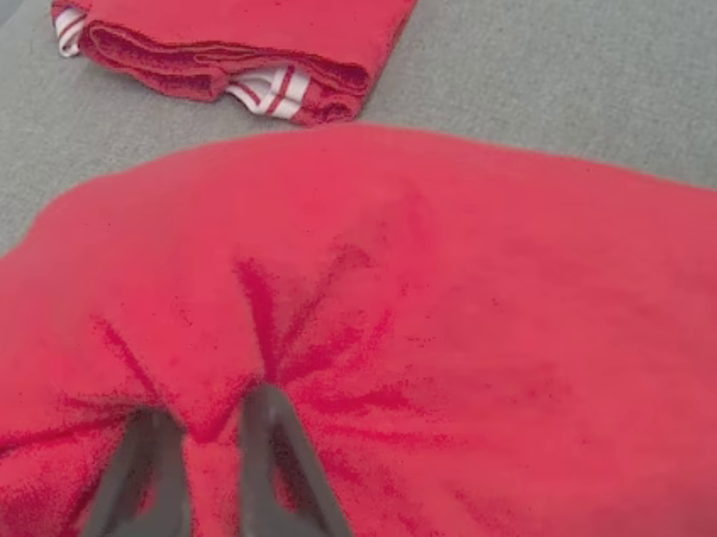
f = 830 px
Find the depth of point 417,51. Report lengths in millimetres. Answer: 417 millimetres.
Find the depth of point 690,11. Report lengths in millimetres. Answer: 434 millimetres.
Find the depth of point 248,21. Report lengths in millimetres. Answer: 390 millimetres.
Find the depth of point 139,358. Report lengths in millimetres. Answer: 102 millimetres.
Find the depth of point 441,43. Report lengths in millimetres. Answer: 420 millimetres.
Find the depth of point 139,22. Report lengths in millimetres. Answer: 395 millimetres.
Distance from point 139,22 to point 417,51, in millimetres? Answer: 133 millimetres.
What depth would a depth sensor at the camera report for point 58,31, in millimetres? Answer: 445 millimetres.
